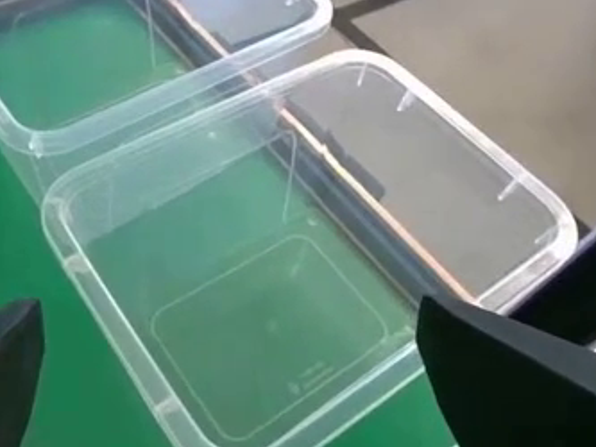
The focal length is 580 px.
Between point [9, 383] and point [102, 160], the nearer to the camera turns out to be point [9, 383].
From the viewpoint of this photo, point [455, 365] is 10 centimeters away.
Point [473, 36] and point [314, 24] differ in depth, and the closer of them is point [314, 24].
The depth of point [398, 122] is 42 centimeters.
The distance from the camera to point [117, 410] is 38 centimeters.
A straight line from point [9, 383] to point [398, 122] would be 36 centimeters long.
